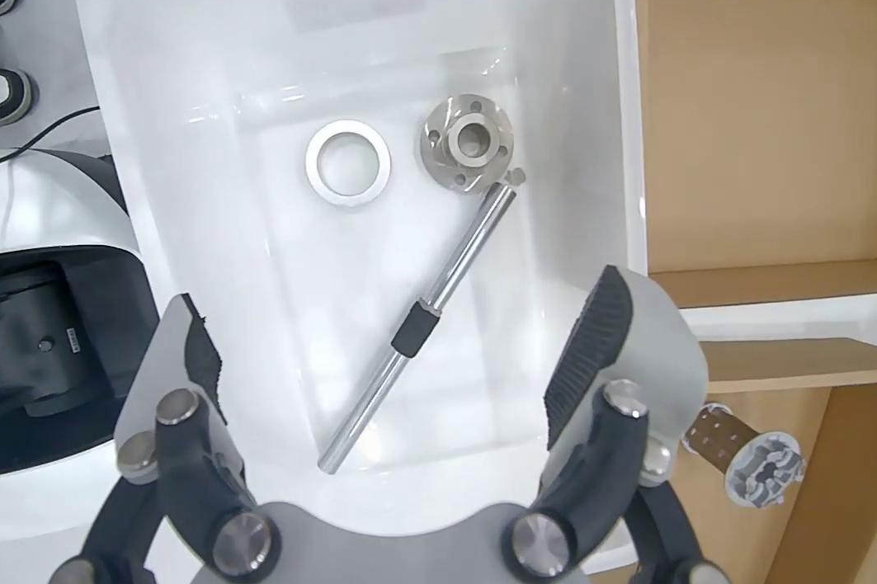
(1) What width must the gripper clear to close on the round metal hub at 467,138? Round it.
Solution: In reality, the round metal hub at 467,138 is 6 cm wide.
